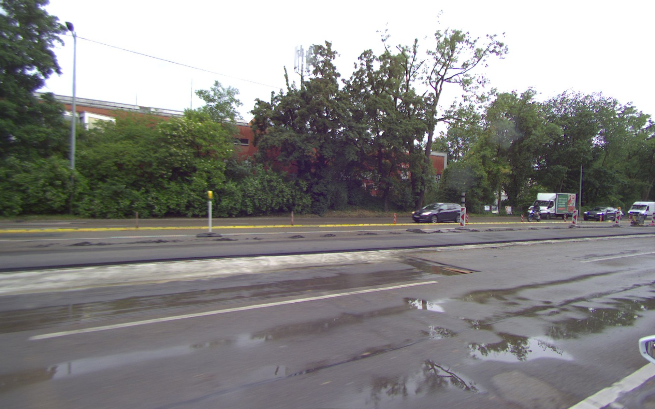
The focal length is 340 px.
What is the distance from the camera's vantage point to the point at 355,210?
2818 centimetres

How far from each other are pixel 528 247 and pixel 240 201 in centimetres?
1745

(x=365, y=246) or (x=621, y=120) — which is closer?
(x=365, y=246)

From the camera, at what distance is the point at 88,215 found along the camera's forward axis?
1854cm

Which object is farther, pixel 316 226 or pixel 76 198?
pixel 76 198

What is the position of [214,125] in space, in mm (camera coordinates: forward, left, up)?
(22233, 7621, 5163)

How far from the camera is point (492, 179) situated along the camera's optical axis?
39.2m

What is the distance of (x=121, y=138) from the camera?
68.6ft

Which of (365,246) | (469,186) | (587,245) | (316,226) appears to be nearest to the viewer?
(365,246)

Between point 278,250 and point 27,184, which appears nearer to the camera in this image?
point 278,250

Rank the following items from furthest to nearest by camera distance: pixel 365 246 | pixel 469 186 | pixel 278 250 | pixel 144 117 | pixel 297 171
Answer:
pixel 469 186 → pixel 297 171 → pixel 144 117 → pixel 365 246 → pixel 278 250

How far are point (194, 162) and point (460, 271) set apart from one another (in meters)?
18.3

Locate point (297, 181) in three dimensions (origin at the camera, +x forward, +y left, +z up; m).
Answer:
(25.56, 2.47, 1.86)

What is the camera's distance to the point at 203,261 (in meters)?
7.57

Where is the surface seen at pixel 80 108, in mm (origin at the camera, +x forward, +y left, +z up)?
(24621, 18291, 6921)

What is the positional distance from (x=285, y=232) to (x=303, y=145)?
11.4 metres

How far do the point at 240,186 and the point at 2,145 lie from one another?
44.2 ft

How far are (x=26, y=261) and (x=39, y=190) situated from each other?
46.7 ft

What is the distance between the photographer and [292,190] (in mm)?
24627

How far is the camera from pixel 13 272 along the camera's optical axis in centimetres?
609

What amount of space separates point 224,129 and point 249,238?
15.6 m

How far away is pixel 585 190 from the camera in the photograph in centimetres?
5179

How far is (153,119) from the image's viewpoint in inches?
937
